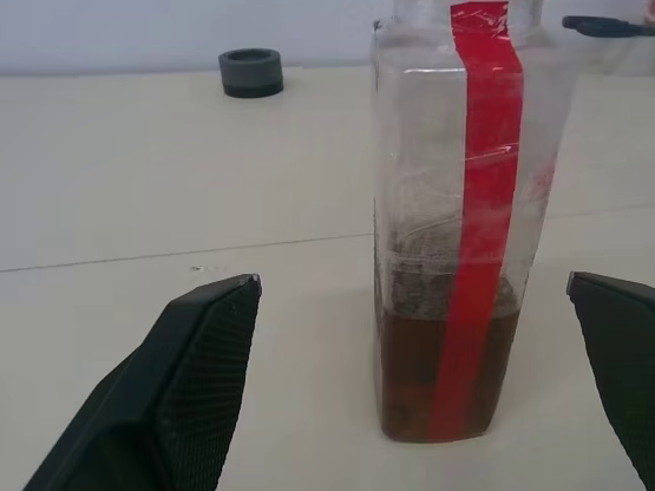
<question>If this photo were printed mirror-reversed across a two-page spread, which page would the red strip be on, left or right?</question>
<answer>left</answer>
<question>A person stands in front of the camera, facing it. Which of their hands, right or left, is farther from the red strip?</question>
<answer>right</answer>
<question>After exchanging the positions of the red strip and the cap located at (250, 71), would the camera see the cap located at (250, 71) as the more distant of the two?</question>
<answer>no</answer>
<question>Dragging both straight at the camera, does the cap located at (250, 71) reach it before the red strip?</question>
<answer>no</answer>
